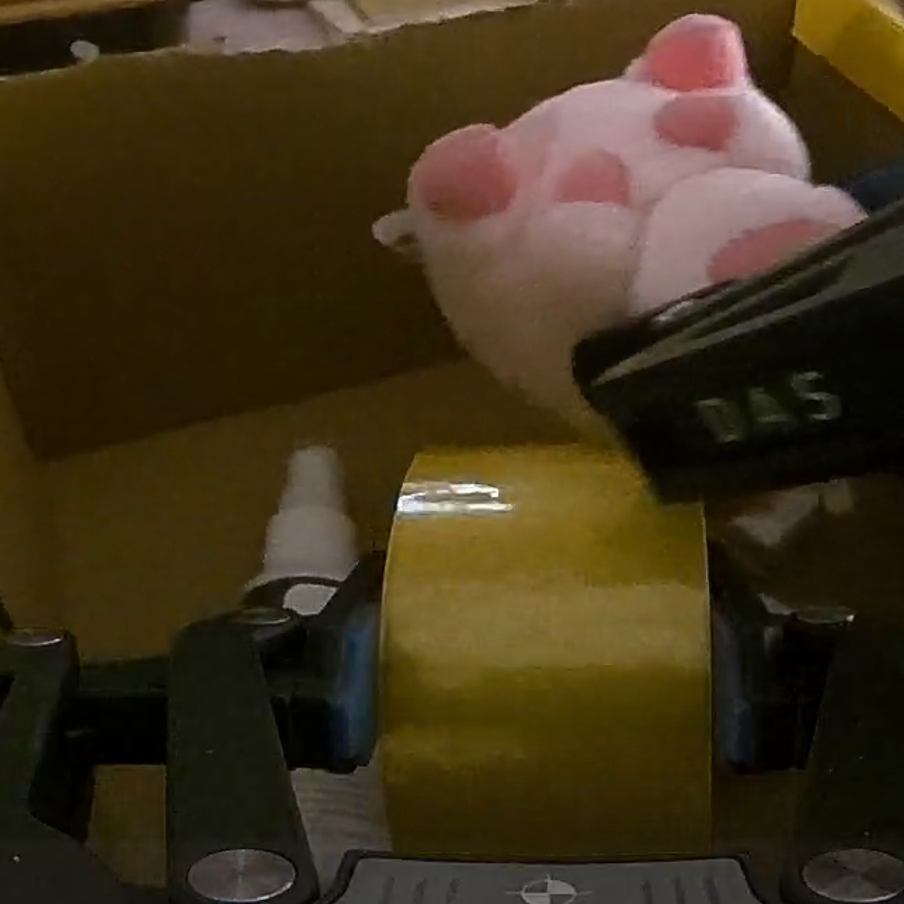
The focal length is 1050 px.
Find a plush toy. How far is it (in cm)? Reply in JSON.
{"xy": [654, 187], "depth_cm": 19.3}
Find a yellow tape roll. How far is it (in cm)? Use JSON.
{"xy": [545, 649], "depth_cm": 11.5}
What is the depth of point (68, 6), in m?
0.383
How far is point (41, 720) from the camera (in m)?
0.075
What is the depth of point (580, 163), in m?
0.198
